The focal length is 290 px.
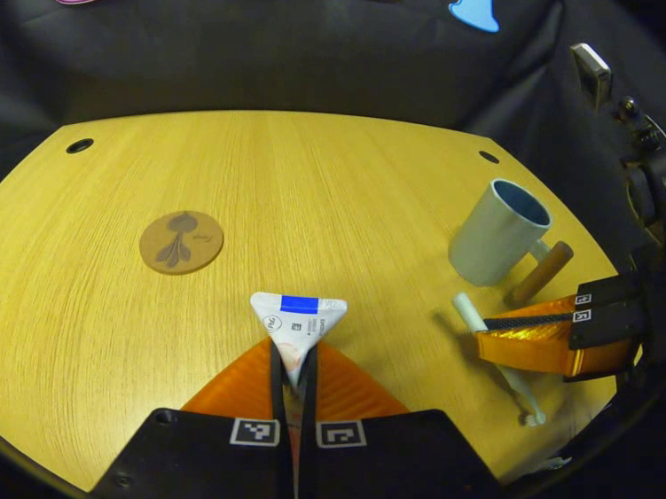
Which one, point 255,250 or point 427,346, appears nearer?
point 427,346

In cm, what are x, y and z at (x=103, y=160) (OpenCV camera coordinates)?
(-34.5, -14.7, 30.5)

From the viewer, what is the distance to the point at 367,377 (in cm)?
11.2

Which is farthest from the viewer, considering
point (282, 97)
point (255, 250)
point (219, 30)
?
point (282, 97)

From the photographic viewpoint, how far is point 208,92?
1.415ft

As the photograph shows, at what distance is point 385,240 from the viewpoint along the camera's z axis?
30.9 centimetres

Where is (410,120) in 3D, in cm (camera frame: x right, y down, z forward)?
(20.3, -35.7, 62.5)

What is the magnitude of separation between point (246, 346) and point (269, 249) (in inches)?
4.35

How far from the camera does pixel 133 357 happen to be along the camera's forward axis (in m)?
0.161

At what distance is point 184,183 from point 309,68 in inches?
14.72

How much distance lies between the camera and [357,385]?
106mm

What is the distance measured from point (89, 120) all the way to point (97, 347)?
552mm

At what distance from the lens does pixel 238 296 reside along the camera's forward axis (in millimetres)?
224

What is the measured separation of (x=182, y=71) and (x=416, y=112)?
0.539 metres

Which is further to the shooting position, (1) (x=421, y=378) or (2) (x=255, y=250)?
(2) (x=255, y=250)

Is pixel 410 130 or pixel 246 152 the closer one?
pixel 246 152

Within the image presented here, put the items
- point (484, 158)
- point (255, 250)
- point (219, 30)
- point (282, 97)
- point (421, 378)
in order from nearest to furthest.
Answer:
point (421, 378) < point (255, 250) < point (219, 30) < point (282, 97) < point (484, 158)

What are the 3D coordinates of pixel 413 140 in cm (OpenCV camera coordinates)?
(17.6, -25.4, 54.0)

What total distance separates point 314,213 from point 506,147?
85.5 cm

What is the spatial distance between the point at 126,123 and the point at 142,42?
194 millimetres

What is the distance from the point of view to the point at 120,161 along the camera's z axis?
312 mm

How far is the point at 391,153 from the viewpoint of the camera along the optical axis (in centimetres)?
46.6

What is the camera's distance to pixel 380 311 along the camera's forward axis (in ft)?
0.799
